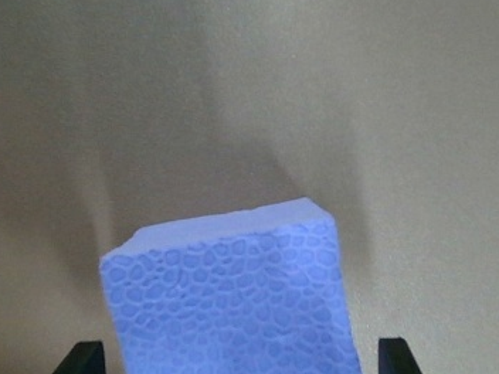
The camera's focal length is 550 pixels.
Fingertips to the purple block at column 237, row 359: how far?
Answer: The fingertips are 35 mm from the purple block at column 237, row 359.
